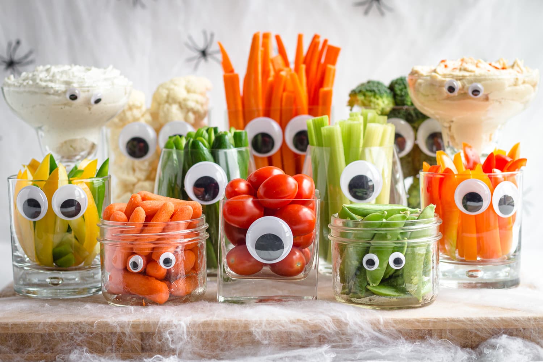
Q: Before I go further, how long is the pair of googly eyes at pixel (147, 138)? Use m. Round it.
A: The span of the pair of googly eyes at pixel (147, 138) along its longest direction is 0.07 m.
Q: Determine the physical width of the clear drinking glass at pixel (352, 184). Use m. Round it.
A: For the clear drinking glass at pixel (352, 184), the width is 0.09 m.
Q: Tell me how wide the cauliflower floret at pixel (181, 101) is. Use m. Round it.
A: The cauliflower floret at pixel (181, 101) is roughly 0.06 m across.
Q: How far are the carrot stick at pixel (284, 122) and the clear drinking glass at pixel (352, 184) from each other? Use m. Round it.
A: The distance separating the carrot stick at pixel (284, 122) and the clear drinking glass at pixel (352, 184) is roughly 0.12 m.
